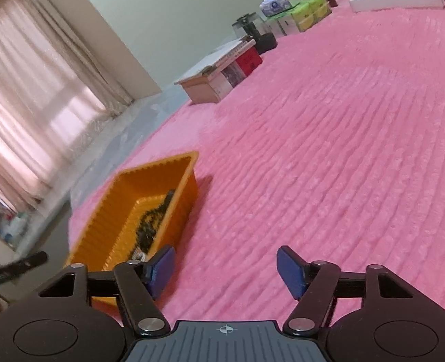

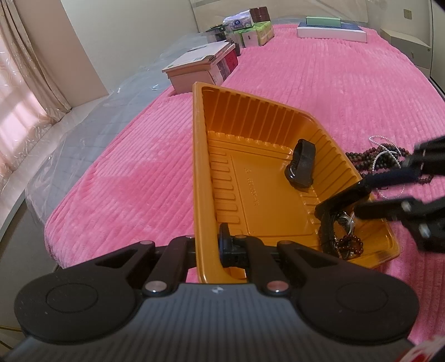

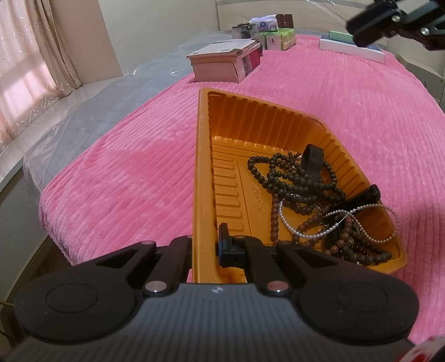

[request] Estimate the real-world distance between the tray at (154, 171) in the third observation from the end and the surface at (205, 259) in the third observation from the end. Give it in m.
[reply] Going straight from the tray at (154, 171) in the third observation from the end to the surface at (205, 259) in the third observation from the end covers 0.212 meters.
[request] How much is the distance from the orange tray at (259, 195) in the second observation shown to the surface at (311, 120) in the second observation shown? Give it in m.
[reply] The Euclidean distance from the orange tray at (259, 195) in the second observation shown to the surface at (311, 120) in the second observation shown measures 0.154 meters.
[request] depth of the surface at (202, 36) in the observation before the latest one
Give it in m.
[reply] The range from the camera to the surface at (202, 36) in the observation before the latest one is 1.418 meters.
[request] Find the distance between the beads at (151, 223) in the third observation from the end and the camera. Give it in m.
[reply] The distance between the lens and the beads at (151, 223) in the third observation from the end is 0.403 meters.
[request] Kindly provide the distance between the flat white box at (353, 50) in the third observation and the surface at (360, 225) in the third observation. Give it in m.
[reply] Measured in 3D, the distance from the flat white box at (353, 50) in the third observation to the surface at (360, 225) in the third observation is 0.982 meters.
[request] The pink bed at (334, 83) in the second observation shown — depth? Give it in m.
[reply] From the lens, the pink bed at (334, 83) in the second observation shown is about 0.434 meters away.
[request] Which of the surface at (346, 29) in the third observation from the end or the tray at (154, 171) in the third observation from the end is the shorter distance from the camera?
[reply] Of the surface at (346, 29) in the third observation from the end and the tray at (154, 171) in the third observation from the end, the camera is closer to the tray at (154, 171) in the third observation from the end.
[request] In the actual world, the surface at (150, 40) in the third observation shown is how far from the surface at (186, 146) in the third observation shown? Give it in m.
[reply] The actual distance between the surface at (150, 40) in the third observation shown and the surface at (186, 146) in the third observation shown is close to 1.164 meters.
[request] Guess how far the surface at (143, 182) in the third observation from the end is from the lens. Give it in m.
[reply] From the lens, the surface at (143, 182) in the third observation from the end is about 0.483 meters away.
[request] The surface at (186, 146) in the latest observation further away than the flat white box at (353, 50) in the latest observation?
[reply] Nope.
